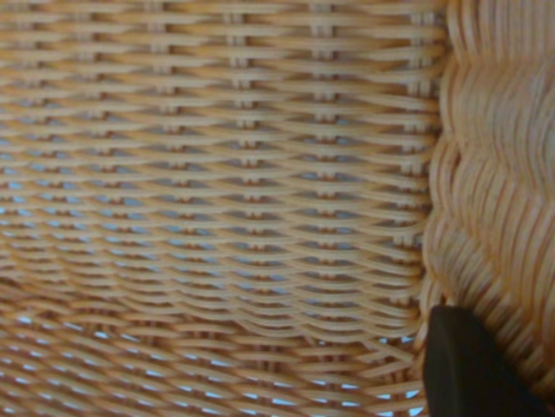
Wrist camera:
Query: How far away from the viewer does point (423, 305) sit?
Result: 167mm.
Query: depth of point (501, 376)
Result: Its depth is about 94mm.
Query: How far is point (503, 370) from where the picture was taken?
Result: Point (503, 370) sits about 96mm away.
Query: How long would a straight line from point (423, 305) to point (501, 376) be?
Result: About 73mm, straight-line.
